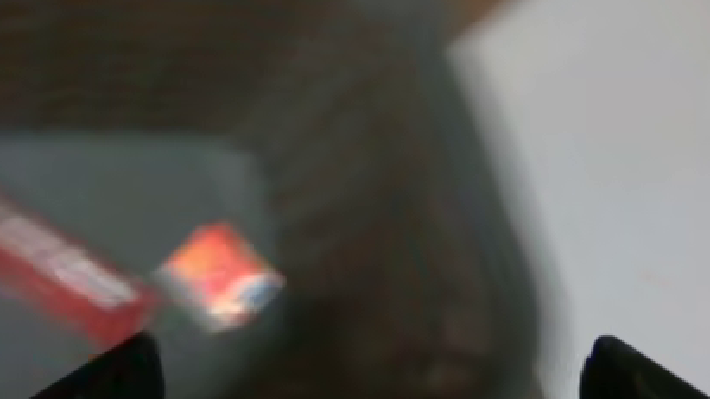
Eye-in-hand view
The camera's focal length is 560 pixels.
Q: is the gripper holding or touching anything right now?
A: It doesn't look like it's holding anything, as there's nothing clear between the two dark fingertips.
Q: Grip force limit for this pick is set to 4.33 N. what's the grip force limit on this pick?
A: 4.33 N
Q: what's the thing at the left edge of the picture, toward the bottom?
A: It's a blurry long red item with pale markings, probably a wrapper or pack.
Q: Quick check: how far is the red pack at <11, 251> from point <154, 107>? Measure in mm. Return JSON.
A: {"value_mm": 142}
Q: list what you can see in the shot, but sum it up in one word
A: Packets
